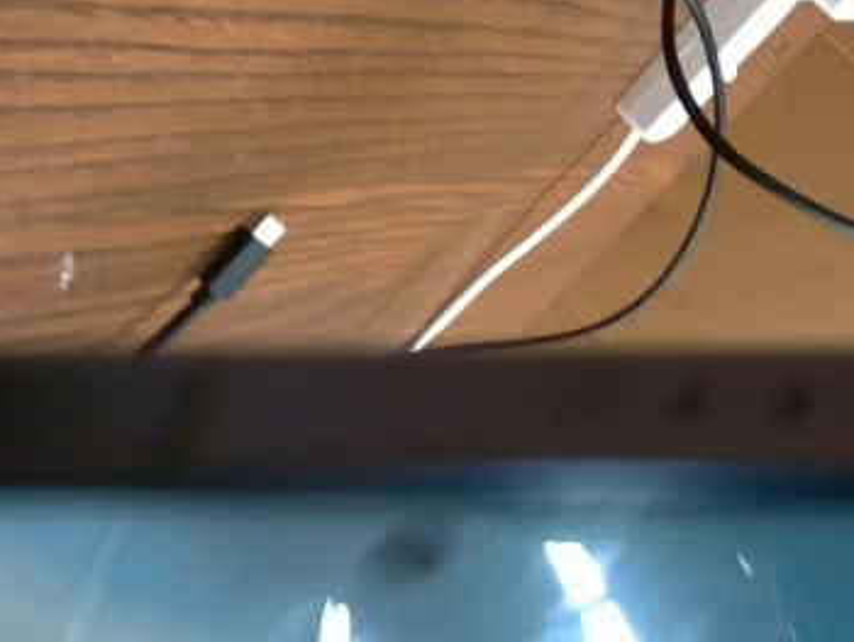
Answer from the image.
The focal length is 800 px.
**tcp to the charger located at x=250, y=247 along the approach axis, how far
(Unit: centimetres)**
14.0 centimetres.

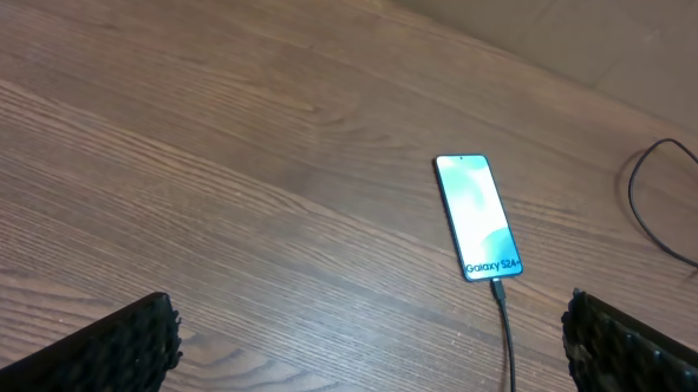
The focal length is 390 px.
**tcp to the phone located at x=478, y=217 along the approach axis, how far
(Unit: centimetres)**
32.1 centimetres.

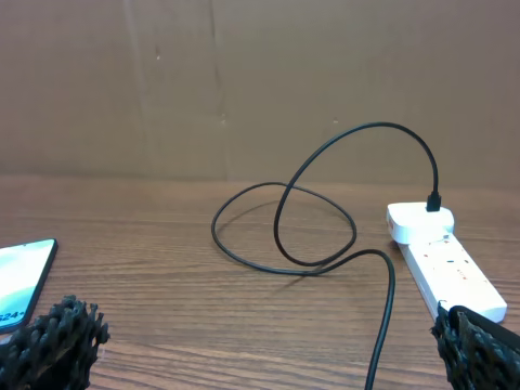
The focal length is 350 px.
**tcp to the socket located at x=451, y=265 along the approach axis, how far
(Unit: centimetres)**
23.1 centimetres.

